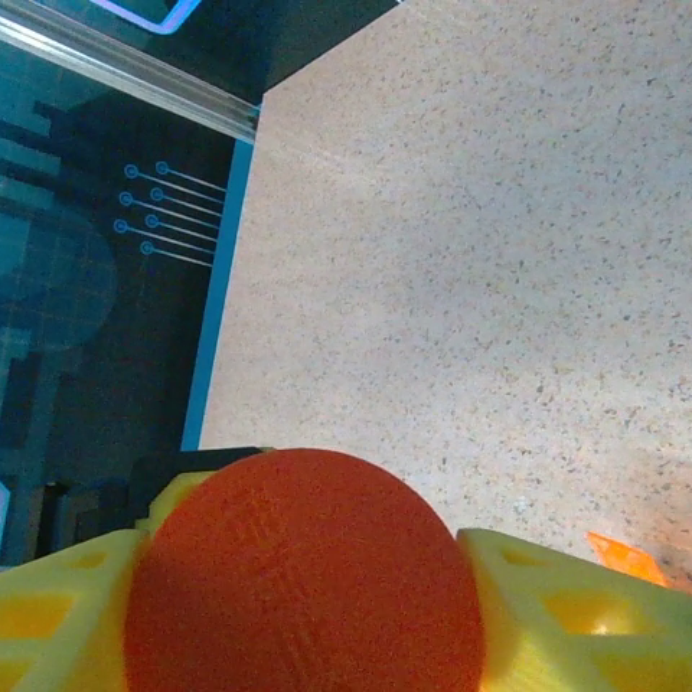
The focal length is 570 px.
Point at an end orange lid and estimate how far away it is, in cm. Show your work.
Pixel: (302, 573)
Endpoints: (136, 570), (470, 570)
Size in the image = 470 - 136 = 334 px
Physical size ~ 4.7 cm
Depth = focal length * physical size / size in the image = 570 * 4.7 / 334 = 8.0 cm
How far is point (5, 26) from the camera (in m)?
0.628
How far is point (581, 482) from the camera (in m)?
0.309
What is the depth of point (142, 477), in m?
0.162
